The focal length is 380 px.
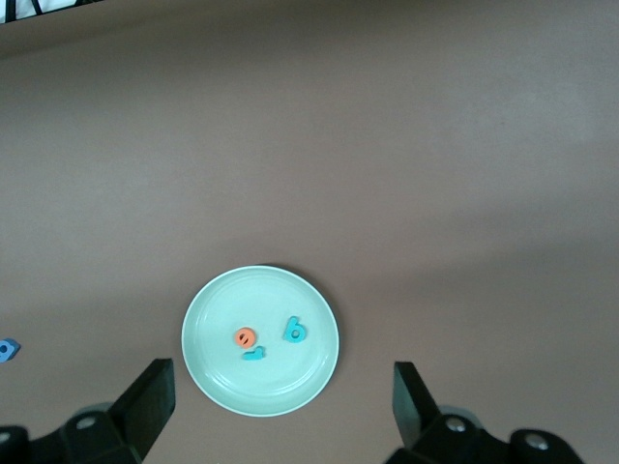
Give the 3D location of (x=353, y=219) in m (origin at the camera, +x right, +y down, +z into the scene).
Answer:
(0.052, -0.017, 0.474)

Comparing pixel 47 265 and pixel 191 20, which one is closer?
pixel 191 20

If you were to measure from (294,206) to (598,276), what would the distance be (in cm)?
39.7

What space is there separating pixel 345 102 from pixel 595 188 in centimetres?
32.7

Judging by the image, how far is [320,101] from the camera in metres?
0.46

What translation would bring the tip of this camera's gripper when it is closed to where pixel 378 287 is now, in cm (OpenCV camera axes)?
(9.7, 1.0, 31.9)

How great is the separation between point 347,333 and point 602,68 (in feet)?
1.47

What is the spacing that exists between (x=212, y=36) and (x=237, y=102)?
0.280 feet

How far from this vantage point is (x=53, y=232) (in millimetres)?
489

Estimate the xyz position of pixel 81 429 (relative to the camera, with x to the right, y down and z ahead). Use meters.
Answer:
(-0.063, 0.054, 0.101)

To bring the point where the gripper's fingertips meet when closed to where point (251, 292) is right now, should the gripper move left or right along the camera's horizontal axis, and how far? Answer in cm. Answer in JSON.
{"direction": "left", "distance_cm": 6.7}

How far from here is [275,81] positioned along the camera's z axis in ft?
1.50

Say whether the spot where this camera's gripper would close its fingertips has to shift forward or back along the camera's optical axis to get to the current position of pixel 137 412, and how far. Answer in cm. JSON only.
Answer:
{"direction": "back", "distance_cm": 4.6}

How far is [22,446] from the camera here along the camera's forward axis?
9.9 cm

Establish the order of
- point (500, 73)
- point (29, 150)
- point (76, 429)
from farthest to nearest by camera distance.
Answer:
point (29, 150) > point (500, 73) > point (76, 429)

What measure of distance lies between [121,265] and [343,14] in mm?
423

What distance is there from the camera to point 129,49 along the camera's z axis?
1.509 feet

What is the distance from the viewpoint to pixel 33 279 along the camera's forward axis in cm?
49.7

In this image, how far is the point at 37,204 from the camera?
48.6cm

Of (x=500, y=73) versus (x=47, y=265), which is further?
(x=47, y=265)

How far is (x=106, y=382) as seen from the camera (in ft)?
1.67

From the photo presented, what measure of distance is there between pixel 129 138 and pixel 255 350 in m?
0.32

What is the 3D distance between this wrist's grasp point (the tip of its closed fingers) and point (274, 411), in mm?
369

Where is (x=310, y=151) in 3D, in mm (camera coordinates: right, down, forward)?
(-1, -102, 466)

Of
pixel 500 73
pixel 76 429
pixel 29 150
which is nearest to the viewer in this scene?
pixel 76 429

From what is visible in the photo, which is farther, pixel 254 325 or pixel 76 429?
pixel 254 325

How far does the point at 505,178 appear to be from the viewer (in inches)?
18.20
